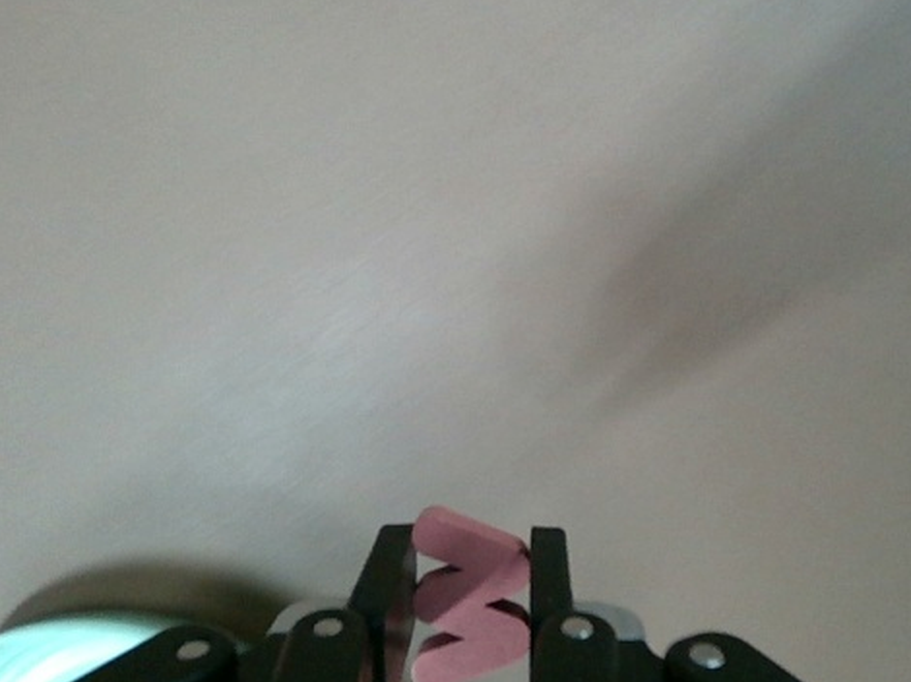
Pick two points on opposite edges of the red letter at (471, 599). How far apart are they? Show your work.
Real size ≈ 1.9 cm
Opposite edges: (414, 599), (511, 600)
Apparent size = sqrt((511 - 414)^2 + (600 - 599)^2) = 97 px
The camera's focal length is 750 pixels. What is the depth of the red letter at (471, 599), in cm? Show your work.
Distance = focal length * real size / apparent size = 750 * 1.9 / 97 = 14.7 cm
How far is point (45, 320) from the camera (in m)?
0.255
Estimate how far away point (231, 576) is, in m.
0.270
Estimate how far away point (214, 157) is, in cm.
23.6
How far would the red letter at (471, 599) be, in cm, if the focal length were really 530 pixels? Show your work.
Distance = focal length * real size / apparent size = 530 * 1.9 / 97 = 10.4 cm
